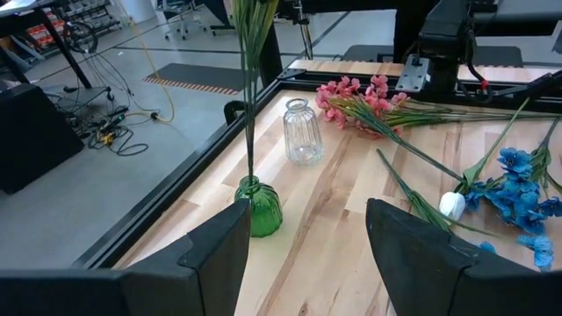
Which side of the white bud, right or left from the camera's view, is nearer to the green vase for a hand to reach in? Format: JSON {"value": "left"}
Were the white bud swapped with the green vase, would the white bud move toward the left side of the frame? Format: JSON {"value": "yes"}
